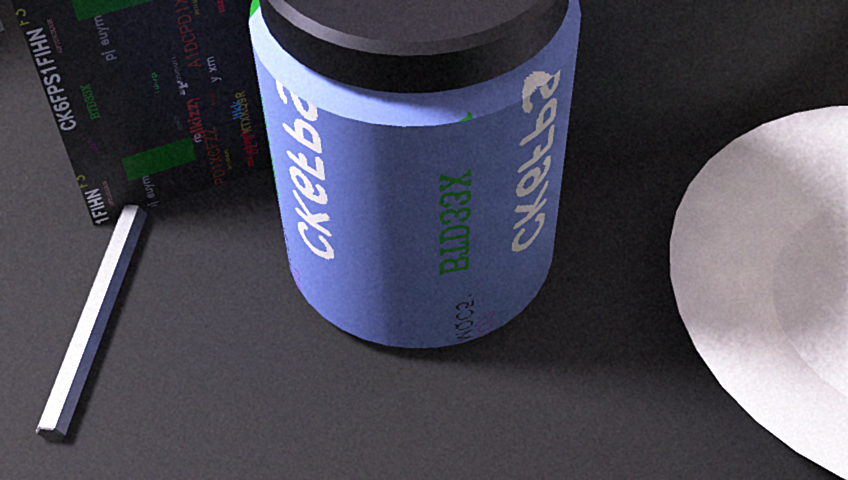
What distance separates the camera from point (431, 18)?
24.7 cm

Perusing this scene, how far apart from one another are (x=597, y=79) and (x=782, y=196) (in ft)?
0.225

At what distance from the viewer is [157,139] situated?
1.134 ft

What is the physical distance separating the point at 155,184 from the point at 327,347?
0.080 meters

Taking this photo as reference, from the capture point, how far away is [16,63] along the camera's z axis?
41.1 centimetres

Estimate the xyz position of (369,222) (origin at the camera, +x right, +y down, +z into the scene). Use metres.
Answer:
(-0.014, -0.004, 0.283)

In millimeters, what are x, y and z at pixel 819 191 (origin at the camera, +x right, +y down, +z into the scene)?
(125, -15, 357)

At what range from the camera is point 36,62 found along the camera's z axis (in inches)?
12.11

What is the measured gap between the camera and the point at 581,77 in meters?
0.352

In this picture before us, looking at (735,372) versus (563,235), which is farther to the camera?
(563,235)

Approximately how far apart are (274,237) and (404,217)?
90 mm

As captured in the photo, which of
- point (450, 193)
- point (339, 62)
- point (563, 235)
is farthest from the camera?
point (563, 235)

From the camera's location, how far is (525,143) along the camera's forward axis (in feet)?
0.894

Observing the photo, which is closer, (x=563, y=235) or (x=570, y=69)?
(x=570, y=69)

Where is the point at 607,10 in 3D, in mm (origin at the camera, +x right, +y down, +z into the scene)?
(54, -67, 331)

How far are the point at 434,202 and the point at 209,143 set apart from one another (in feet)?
0.359

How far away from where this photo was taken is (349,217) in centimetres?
28.4

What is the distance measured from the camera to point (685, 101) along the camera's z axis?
0.362 m

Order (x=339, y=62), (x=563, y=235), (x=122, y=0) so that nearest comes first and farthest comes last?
(x=339, y=62), (x=122, y=0), (x=563, y=235)

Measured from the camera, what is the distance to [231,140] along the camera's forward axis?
0.359 m

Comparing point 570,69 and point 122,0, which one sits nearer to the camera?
point 570,69

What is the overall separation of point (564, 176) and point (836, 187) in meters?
0.086

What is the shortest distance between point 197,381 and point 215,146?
0.256 ft
